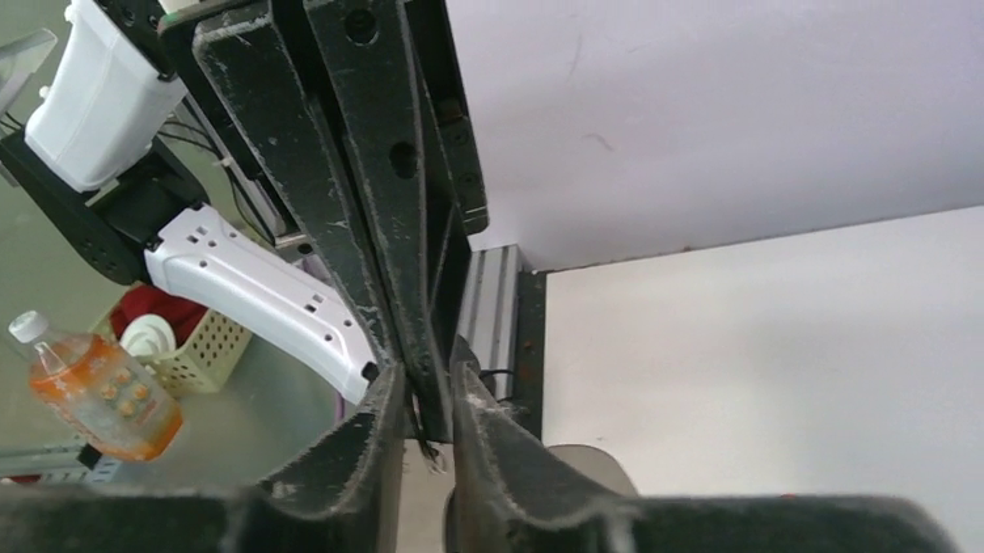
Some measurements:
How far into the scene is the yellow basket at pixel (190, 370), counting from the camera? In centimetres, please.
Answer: 66.1 centimetres
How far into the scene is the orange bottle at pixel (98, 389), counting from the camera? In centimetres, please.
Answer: 57.3 centimetres
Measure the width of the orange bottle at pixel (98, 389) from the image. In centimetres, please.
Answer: 9.0 centimetres
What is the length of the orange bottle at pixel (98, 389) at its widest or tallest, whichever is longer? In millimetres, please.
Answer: 200 millimetres
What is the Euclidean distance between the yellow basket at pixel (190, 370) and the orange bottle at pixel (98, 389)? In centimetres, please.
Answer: 10.6 centimetres
